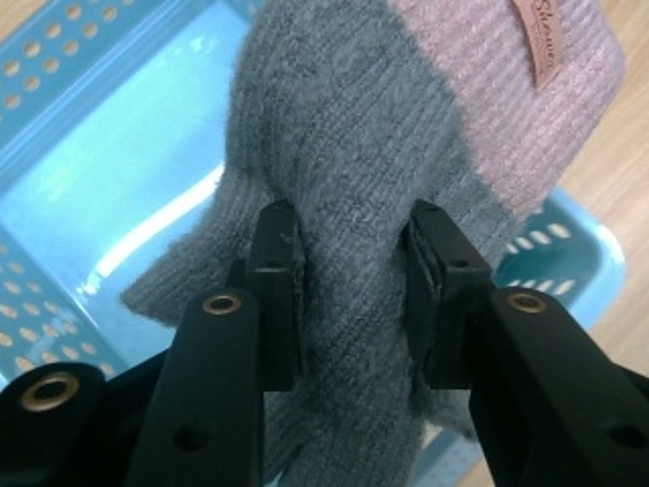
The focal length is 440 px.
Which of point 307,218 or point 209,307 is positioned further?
point 307,218

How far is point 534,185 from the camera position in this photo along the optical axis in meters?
0.13

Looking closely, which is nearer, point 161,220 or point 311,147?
point 311,147

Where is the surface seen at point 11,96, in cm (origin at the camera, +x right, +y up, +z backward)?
(-17.2, 8.1, -23.6)

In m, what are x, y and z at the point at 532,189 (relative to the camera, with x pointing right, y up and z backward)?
(0.059, 0.015, -0.125)

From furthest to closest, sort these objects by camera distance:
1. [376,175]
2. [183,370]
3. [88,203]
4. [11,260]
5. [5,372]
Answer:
[88,203], [11,260], [5,372], [376,175], [183,370]

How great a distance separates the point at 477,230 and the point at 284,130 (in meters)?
0.06

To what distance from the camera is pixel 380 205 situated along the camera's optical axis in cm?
10.1

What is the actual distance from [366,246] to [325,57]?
4.5 centimetres

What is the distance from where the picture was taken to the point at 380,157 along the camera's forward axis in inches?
3.99

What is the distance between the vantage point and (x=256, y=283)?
80 mm

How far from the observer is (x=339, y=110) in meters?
0.10

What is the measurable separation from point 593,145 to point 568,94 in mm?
154

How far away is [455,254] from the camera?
0.08m

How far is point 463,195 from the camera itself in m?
0.12

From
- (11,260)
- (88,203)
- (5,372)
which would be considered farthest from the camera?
(88,203)

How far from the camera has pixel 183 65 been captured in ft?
0.88

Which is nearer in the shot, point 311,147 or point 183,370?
point 183,370

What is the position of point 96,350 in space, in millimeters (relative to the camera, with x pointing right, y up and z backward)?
(-123, -57, -234)

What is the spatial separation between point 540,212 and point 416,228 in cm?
11.0

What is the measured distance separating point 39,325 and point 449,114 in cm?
21.1

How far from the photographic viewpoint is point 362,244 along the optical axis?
3.90 inches

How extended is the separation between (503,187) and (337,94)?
5.6cm
